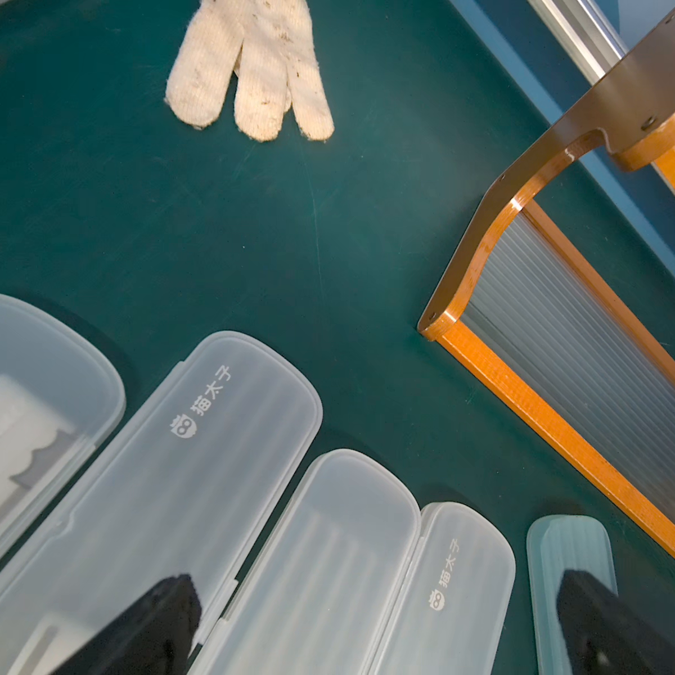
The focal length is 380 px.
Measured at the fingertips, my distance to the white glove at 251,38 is 0.304m.
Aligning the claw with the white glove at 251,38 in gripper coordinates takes 0.082m to the left and 0.155m up.
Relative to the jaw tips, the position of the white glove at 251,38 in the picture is higher.
